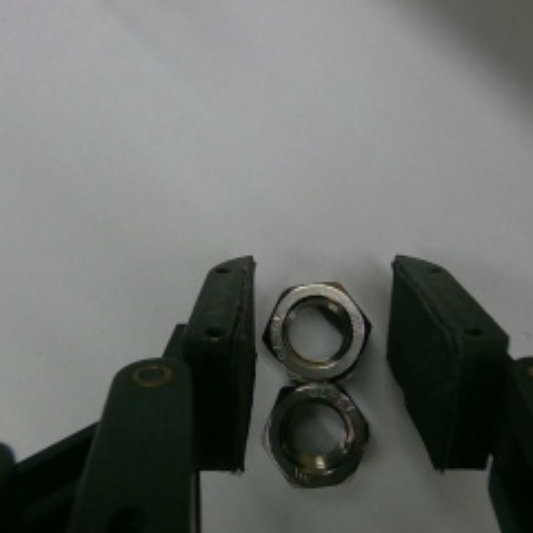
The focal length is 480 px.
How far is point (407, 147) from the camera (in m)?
0.120
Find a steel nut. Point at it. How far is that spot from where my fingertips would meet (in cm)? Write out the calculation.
Where the fingertips would meet: at (321, 294), depth ≈ 11.2 cm
Steel nut: at (325, 296), depth ≈ 9.7 cm
Ahead = object depth - fingertip depth = 9.7 - 11.2 = -1.5 cm
Right of the fingertips ≈ 0.0 cm
Down from the fingertips ≈ 0.0 cm
Distance = √(ahead² + right² + down²) = √((-1.5)² + 0.0² + 0.0²) = 1.5 cm
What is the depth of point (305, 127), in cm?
12.2
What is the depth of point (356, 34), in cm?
12.4
